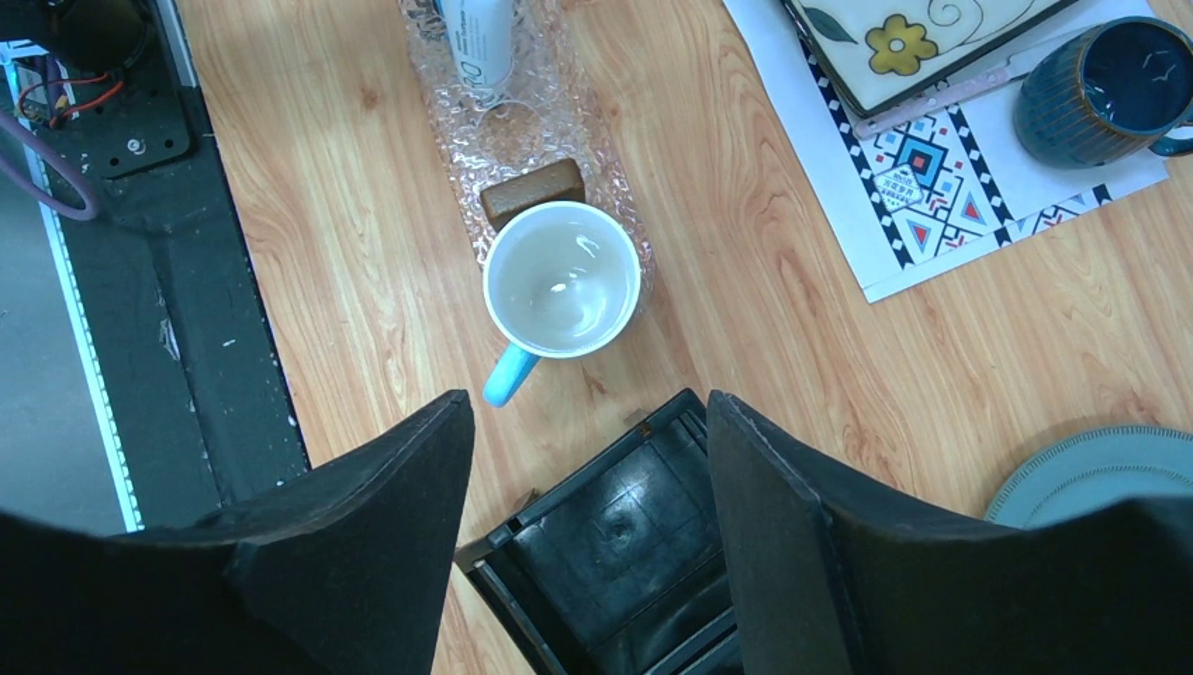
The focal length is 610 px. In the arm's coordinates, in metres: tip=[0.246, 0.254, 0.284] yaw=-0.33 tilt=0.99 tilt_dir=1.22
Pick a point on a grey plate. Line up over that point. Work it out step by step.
Grey plate: at (1099, 477)
Where the gripper would land: (574, 404)
Offset right in the image ≈ 0.349 m
Offset up in the image ≈ -0.052 m
Image right, in the arm's axes = (cos(yaw), sin(yaw)) = (cos(-0.33), sin(-0.33)) = (0.946, -0.324)
Image up, in the arm's axes = (-sin(yaw), cos(yaw)) = (0.324, 0.946)
Move = offset right · image right + offset up · image up = 0.349 · (0.946, -0.324) + (-0.052) · (0.324, 0.946) = (0.313, -0.162) m
New position = tip + move = (0.246, 0.254) + (0.313, -0.162) = (0.559, 0.092) m
Length of the move = √(0.313² + (-0.162)²) = 0.352 m
Lined up before the move (within 0.02 m)? 0.352 ≥ 0.02, so no
